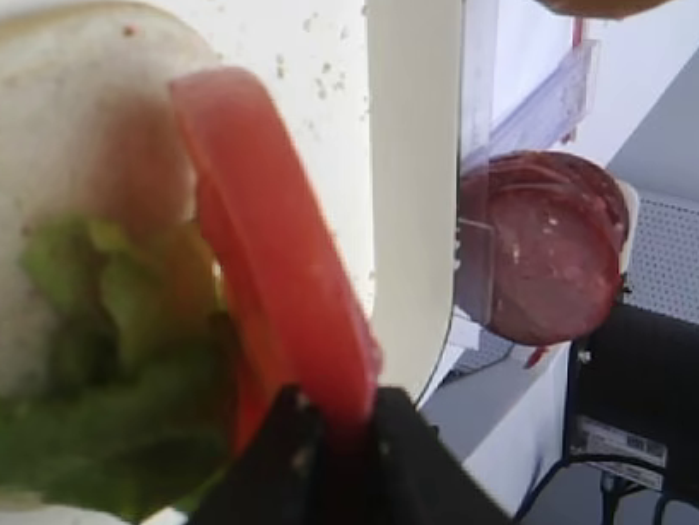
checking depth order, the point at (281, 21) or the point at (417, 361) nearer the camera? the point at (281, 21)
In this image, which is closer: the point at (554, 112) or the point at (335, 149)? the point at (335, 149)
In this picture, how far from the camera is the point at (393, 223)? 26 centimeters
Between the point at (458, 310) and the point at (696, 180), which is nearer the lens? the point at (458, 310)
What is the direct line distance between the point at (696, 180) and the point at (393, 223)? 158 centimeters
